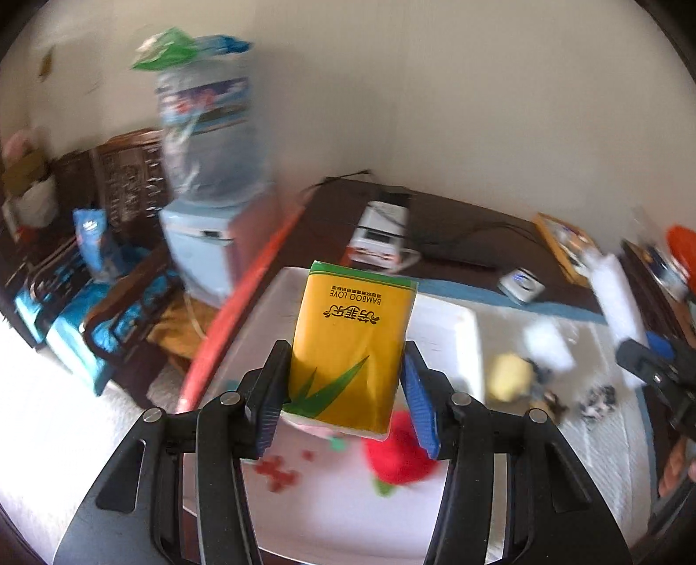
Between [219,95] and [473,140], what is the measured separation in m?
0.612

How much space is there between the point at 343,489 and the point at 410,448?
0.247 ft

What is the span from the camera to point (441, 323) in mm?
340

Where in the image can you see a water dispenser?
(211, 180)

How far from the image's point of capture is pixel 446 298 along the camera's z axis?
0.387 metres

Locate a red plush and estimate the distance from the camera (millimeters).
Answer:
(397,455), 179 millimeters

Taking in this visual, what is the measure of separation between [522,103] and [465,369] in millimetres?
664

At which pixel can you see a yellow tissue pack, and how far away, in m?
[351,352], 0.104 m

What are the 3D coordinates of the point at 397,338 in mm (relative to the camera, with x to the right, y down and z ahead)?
(20, 23, 108)

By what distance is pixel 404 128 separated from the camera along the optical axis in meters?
0.601

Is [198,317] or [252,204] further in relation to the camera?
[198,317]

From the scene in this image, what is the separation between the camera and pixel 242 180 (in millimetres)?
589

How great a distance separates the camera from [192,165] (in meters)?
0.497

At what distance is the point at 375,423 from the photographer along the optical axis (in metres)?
0.094

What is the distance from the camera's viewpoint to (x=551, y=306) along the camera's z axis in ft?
1.287

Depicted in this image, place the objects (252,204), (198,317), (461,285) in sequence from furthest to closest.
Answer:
(198,317)
(252,204)
(461,285)

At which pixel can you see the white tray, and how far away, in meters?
[439, 330], 0.338 meters

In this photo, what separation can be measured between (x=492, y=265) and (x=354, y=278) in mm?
437

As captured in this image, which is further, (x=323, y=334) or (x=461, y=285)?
(x=461, y=285)

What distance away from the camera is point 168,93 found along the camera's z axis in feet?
1.227

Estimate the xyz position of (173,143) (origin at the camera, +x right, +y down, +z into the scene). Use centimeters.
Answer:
(-38.9, -31.1, 45.6)

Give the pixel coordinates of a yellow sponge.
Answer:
[507,376]
